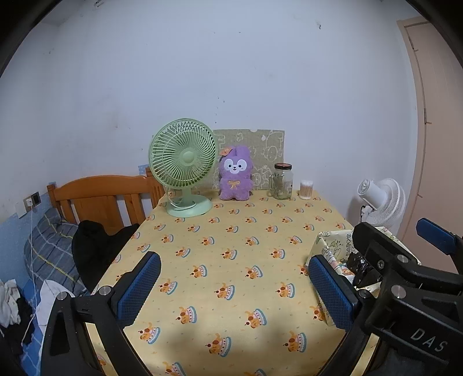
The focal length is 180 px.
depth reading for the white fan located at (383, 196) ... 65 cm
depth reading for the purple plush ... 70 cm
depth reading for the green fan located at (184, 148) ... 48 cm
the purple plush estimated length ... 22 cm
